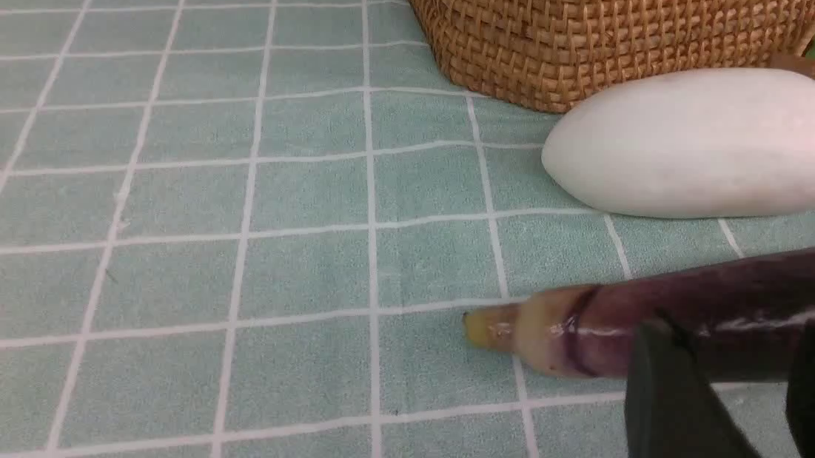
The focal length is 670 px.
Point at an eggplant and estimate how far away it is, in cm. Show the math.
Location: (778, 288)
Endpoints: (701, 266), (716, 380)
Apparent size = √((716 - 701)² + (380 - 266)²) = 115 px
Actual size ≈ 3.8 cm
Distance = focal length · actual size / apparent size = 670 · 3.8 / 115 = 22.1 cm
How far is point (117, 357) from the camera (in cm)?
22.0
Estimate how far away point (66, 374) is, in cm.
21.5
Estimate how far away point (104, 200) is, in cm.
26.5
